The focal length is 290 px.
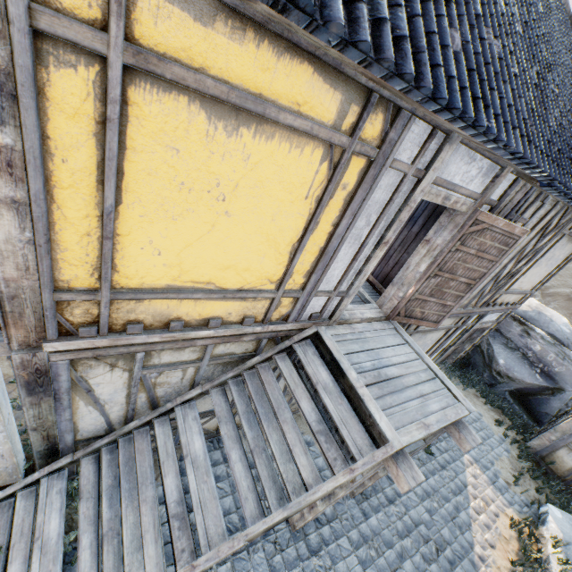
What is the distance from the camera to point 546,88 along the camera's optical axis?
140 inches

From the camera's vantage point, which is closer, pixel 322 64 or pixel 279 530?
pixel 322 64

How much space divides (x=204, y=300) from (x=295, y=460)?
205 centimetres

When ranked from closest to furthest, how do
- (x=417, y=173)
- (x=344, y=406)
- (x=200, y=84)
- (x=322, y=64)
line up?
(x=200, y=84) < (x=322, y=64) < (x=417, y=173) < (x=344, y=406)

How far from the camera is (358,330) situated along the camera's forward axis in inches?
178

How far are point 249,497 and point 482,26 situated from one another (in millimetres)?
5041

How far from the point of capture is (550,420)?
9906mm

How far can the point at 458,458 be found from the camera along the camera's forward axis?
725 cm

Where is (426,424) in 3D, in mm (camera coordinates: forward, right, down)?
(3527, 1736, 1703)

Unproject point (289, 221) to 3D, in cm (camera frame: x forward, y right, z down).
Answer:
(282, 3, -64)

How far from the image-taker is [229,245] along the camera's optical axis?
107 inches

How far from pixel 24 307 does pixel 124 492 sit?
249 cm

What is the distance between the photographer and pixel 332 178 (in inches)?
105

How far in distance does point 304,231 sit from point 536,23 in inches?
179

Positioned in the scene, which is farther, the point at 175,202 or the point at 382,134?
the point at 382,134

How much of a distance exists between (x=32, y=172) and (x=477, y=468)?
9967 mm

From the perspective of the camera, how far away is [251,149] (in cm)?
220

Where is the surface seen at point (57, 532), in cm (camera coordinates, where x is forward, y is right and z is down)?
(326, -260, 280)

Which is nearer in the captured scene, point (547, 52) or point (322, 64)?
point (322, 64)

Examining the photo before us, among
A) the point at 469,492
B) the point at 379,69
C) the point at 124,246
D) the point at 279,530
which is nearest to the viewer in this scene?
the point at 379,69

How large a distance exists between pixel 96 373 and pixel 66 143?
2.33m

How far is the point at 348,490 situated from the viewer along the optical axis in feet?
12.2

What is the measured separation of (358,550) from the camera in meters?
4.89
